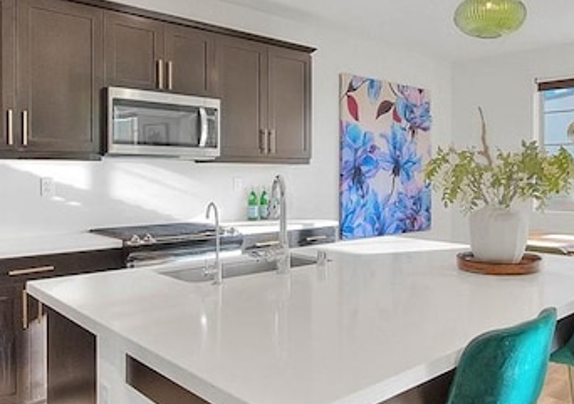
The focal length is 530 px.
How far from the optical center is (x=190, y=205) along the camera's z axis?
405 cm

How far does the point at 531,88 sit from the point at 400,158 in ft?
5.30

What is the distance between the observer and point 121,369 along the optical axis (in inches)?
58.6

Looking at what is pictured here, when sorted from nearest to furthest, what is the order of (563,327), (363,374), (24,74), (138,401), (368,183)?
(363,374) → (138,401) → (563,327) → (24,74) → (368,183)

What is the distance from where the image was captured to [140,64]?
345cm

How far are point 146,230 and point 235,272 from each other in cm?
131

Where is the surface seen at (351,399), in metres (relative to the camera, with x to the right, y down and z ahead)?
(0.12, 0.35, 0.96)

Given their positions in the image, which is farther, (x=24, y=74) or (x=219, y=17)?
(x=219, y=17)

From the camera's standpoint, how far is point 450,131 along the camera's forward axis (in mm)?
6145

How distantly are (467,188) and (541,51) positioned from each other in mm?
4154

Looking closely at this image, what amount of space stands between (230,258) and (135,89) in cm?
156

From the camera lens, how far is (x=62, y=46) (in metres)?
3.15

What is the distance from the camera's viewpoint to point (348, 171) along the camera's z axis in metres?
4.98

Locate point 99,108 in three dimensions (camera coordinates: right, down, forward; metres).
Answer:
(-1.12, -0.58, 3.31)

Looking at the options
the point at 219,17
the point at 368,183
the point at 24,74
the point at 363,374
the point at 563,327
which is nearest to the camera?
the point at 363,374

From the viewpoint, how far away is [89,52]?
10.6 ft

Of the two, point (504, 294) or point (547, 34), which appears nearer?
point (504, 294)

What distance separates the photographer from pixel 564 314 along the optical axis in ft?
5.14

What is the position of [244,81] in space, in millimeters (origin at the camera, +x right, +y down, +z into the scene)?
(-307, -905, 3949)

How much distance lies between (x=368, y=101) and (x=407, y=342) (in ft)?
13.6

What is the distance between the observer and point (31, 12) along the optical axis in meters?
3.02

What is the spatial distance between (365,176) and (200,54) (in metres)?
2.11

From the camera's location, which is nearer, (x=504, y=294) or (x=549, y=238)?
(x=504, y=294)
